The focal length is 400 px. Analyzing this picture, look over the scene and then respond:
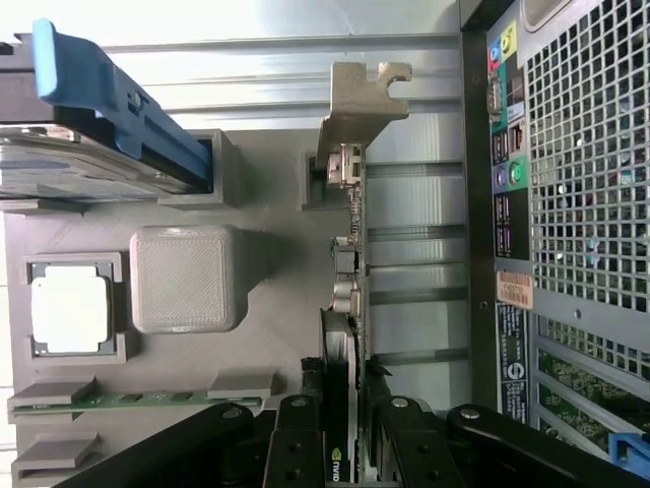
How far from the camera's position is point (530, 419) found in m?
0.238

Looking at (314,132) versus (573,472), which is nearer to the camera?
(573,472)

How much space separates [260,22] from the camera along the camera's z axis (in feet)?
0.810

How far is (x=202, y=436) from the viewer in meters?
0.089

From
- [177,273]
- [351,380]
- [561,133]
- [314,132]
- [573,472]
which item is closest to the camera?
[573,472]

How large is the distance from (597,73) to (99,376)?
295 millimetres

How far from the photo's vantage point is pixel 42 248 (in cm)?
23.9

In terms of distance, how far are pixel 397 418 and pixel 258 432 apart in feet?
0.113

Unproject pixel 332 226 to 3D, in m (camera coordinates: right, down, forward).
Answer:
(0.005, -0.014, 0.248)

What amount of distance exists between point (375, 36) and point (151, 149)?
0.175m

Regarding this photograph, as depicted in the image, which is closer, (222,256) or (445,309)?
(222,256)

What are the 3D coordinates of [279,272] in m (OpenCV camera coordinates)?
(-0.027, 0.015, 0.247)

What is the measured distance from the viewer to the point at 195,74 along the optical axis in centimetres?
24.8

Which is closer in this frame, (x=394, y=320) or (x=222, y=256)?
(x=222, y=256)

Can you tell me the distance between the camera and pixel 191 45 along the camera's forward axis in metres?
0.247

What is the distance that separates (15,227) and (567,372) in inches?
12.71

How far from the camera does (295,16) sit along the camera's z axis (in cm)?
24.7

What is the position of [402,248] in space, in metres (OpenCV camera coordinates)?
(0.050, 0.000, 0.255)

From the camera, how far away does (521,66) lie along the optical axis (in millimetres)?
199

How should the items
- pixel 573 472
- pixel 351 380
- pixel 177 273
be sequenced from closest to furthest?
pixel 573 472, pixel 177 273, pixel 351 380

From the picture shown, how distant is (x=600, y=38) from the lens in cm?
14.5

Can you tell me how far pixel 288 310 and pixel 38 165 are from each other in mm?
155

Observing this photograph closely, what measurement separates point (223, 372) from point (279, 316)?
0.049 m
